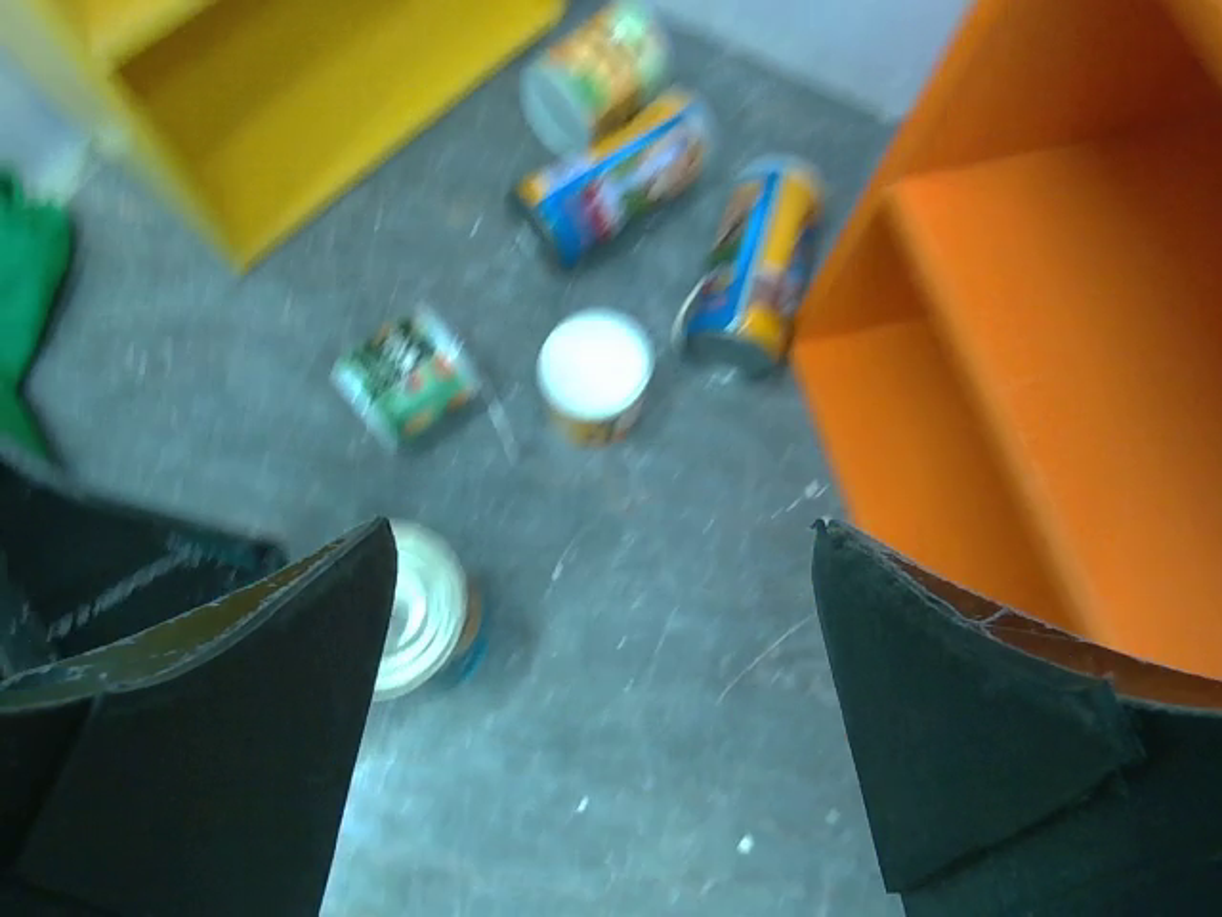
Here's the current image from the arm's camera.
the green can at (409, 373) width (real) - 7.5 centimetres.
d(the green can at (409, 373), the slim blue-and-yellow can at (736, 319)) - 20.5 centimetres.
